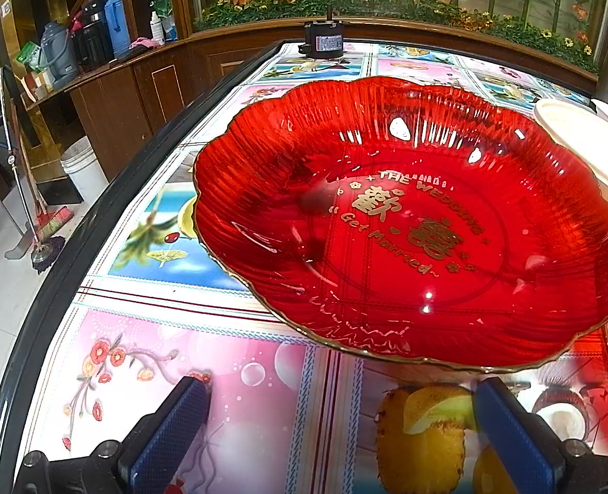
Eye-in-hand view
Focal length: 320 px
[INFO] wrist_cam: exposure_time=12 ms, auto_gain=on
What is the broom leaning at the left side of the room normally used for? It is normally used for sweeping dirt and dust off the floor.
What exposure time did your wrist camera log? The logged exposure time is 12 ms.
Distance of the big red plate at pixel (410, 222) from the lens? 16.6 cm
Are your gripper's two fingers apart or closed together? Your gripper's two fingers are apart.
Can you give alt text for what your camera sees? A shiny red scalloped plate with gold wedding lettering sits on a colourful patterned tablecloth in front of a robot gripper.
